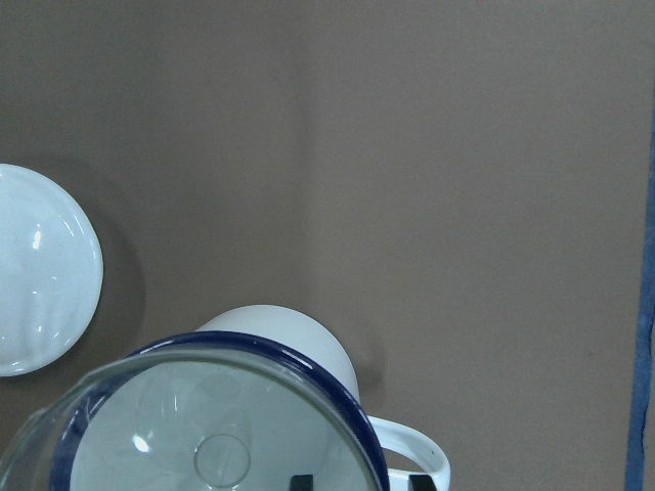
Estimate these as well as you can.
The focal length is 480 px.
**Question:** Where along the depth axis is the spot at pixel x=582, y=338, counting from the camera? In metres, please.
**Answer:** The spot at pixel x=582, y=338 sits about 0.242 metres away.

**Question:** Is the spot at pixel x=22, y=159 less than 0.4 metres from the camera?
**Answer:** Yes

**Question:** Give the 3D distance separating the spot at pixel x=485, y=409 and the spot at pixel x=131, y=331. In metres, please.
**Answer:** About 0.188 metres, straight-line.

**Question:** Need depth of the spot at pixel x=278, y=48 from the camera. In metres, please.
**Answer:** Somewhere near 0.241 metres.

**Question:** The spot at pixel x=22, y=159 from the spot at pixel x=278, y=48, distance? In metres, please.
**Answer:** It comes to 0.145 metres.

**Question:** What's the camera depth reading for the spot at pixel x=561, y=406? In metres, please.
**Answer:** It's roughly 0.244 metres from the lens.

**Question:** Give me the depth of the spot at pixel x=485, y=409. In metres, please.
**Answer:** I'd say 0.245 metres.

